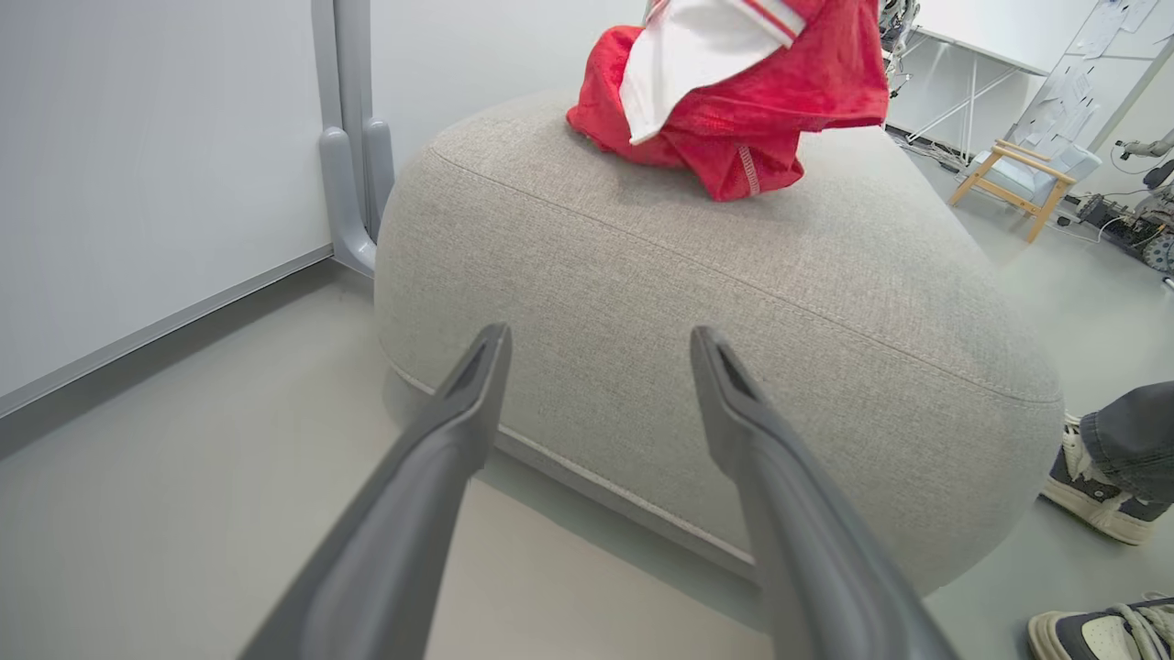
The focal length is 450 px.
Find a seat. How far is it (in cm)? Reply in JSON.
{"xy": [734, 302], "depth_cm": 29.0}
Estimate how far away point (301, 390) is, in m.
0.516
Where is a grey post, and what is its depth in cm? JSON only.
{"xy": [348, 137], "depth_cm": 57.1}
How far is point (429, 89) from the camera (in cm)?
65.7
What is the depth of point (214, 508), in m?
0.397
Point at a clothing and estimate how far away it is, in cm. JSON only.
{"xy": [734, 100], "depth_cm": 27.7}
